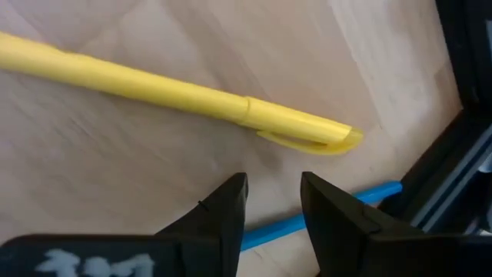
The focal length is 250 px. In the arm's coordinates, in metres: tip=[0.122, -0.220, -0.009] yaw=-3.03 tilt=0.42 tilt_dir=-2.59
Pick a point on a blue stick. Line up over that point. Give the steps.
Blue stick: at (277, 226)
Going straight down, the gripper lands at: (265, 176)
Gap right in the picture: about 0.006 m
Gap up in the picture: about -0.026 m
Picture right, in the arm's axes = (cos(yaw), sin(yaw)) = (cos(-3.03), sin(-3.03)) = (-0.994, -0.111)
Picture up, in the arm's axes = (-sin(yaw), cos(yaw)) = (0.111, -0.994)
Move = gap right * picture right + gap up * picture up = 0.006 * (-0.994, -0.111) + (-0.026) * (0.111, -0.994) = (-0.009, 0.025) m
Target = tip + move = (0.122, -0.220) + (-0.009, 0.025) = (0.113, -0.195) m
Distance to move = sqrt((-0.009)^2 + 0.025^2) = 0.027 m
Lined up before the move (within 0.02 m)? 0.027 >= 0.02, so no
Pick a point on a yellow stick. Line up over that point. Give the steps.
Yellow stick: at (177, 91)
Going straight down, the gripper lands at: (265, 176)
Gap right in the picture: about -0.039 m
Gap up in the picture: about 0.039 m
Picture right, in the arm's axes = (cos(yaw), sin(yaw)) = (cos(-3.03), sin(-3.03)) = (-0.994, -0.111)
Picture up, in the arm's axes = (-sin(yaw), cos(yaw)) = (0.111, -0.994)
Move = gap right * picture right + gap up * picture up = -0.039 * (-0.994, -0.111) + 0.039 * (0.111, -0.994) = (0.043, -0.034) m
Target = tip + move = (0.122, -0.220) + (0.043, -0.034) = (0.165, -0.254) m
Distance to move = sqrt(0.043^2 + (-0.034)^2) = 0.055 m
Lined up before the move (within 0.02 m)? 0.055 >= 0.02, so no
